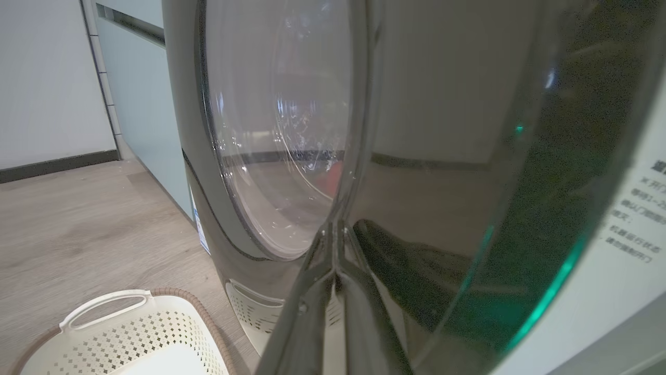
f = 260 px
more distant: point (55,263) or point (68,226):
point (68,226)
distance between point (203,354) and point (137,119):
63.0 cm
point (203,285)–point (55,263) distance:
35.3 cm
